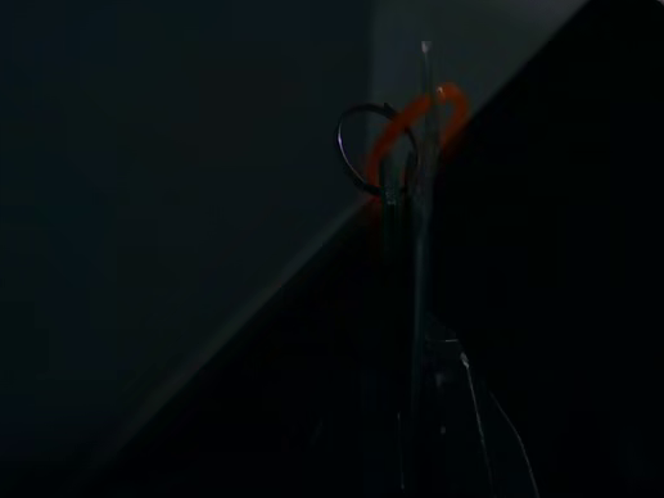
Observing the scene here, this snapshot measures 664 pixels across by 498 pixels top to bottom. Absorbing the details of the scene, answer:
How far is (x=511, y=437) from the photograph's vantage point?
74 millimetres

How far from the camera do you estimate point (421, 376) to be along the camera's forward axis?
77 millimetres

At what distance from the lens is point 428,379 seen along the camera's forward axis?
0.077 metres

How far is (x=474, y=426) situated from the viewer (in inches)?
2.86
